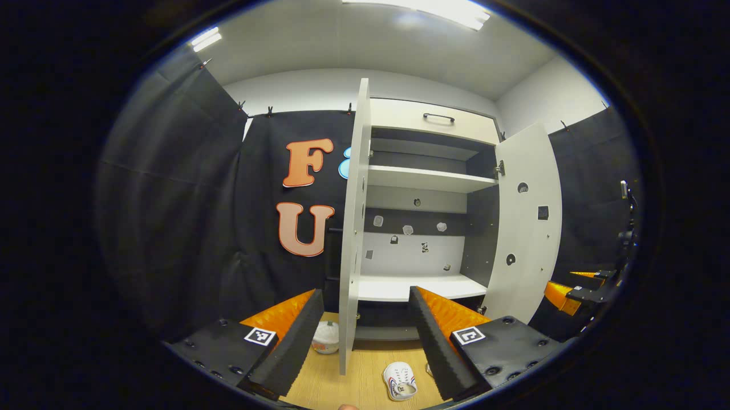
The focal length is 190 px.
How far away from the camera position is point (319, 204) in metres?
0.95

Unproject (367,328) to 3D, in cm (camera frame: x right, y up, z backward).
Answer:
(1.1, -61.3, -64.1)

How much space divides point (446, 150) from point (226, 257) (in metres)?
1.21

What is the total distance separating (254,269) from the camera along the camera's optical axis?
843 millimetres

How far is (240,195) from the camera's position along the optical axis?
0.85 m

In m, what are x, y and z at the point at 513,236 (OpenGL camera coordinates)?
(0.436, -0.096, -0.399)

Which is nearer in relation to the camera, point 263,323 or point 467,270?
point 263,323

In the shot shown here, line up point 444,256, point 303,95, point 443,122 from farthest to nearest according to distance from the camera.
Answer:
point 303,95 > point 444,256 > point 443,122

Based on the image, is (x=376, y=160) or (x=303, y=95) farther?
(x=303, y=95)

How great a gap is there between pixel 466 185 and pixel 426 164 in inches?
8.82

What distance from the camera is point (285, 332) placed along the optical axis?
0.241 ft

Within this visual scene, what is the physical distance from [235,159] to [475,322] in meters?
1.19

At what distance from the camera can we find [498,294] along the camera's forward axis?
380 mm

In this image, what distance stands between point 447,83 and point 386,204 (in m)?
2.03

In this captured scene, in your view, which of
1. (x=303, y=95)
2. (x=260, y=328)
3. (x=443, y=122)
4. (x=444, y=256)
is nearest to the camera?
(x=260, y=328)

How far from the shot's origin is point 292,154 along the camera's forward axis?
95.2 centimetres

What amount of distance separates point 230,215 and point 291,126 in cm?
69.7

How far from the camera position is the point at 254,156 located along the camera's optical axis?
35.44 inches

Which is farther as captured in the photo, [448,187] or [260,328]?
[448,187]

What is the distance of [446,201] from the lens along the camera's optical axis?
0.76 m

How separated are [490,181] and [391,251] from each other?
1.671ft

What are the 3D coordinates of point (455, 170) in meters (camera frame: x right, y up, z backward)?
(0.426, 0.197, -0.766)

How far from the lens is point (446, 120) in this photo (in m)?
0.52
